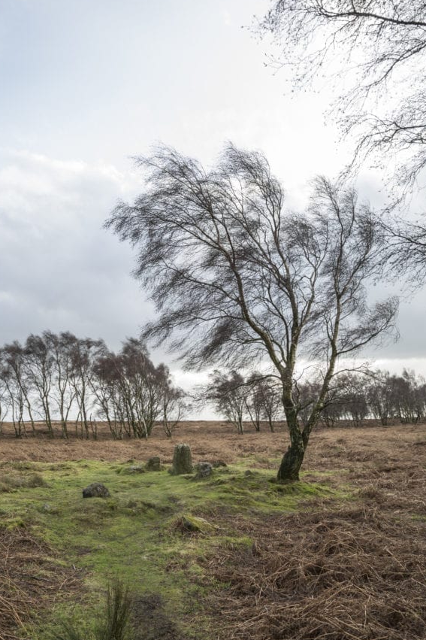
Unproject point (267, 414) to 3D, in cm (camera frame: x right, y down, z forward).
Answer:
(180, 308, 1358)

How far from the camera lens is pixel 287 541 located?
267 inches

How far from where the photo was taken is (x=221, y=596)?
201 inches

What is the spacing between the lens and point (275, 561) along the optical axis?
18.6 ft

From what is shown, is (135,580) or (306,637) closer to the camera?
(306,637)

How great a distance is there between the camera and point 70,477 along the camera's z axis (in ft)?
45.7

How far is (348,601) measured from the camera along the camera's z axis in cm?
371

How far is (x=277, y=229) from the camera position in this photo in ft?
42.4

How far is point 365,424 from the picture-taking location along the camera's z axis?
67.1 meters

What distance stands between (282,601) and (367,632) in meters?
1.64

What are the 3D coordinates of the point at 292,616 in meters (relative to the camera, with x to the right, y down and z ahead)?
(0.72, 2.67, 3.76)

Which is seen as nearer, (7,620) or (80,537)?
(7,620)

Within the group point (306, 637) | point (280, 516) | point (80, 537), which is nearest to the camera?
point (306, 637)

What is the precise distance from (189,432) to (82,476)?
37.8m

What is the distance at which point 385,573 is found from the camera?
4.86 m

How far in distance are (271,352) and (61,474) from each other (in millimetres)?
8817

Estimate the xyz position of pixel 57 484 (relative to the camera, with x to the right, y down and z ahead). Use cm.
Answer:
(-469, 495, 1224)

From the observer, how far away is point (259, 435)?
42.6 meters

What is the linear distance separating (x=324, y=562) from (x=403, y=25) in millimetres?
6935

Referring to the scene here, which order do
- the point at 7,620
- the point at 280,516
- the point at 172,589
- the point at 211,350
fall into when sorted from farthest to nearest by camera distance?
the point at 211,350, the point at 280,516, the point at 172,589, the point at 7,620

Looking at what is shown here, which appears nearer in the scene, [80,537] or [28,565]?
[28,565]

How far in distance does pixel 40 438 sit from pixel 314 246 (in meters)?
38.6

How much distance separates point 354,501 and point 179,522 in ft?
15.6
